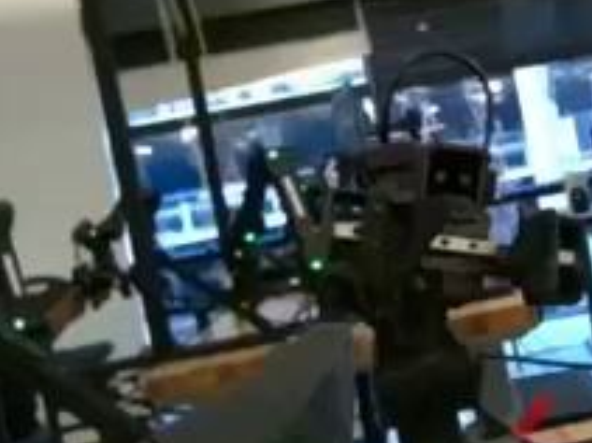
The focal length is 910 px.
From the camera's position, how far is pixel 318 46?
448.7cm

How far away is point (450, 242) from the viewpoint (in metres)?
0.593

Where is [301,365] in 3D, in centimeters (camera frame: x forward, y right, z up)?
(9.4, 0.1, -1.5)

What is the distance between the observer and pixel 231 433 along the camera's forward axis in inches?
3.14

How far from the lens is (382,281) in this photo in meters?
0.585

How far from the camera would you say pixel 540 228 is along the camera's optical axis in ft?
1.894

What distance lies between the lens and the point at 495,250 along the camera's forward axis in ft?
1.942

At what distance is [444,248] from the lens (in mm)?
592

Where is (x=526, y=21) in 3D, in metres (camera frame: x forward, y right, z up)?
(4.368, 1.138, 0.994)

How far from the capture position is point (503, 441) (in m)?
0.778

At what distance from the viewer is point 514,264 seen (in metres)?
0.588
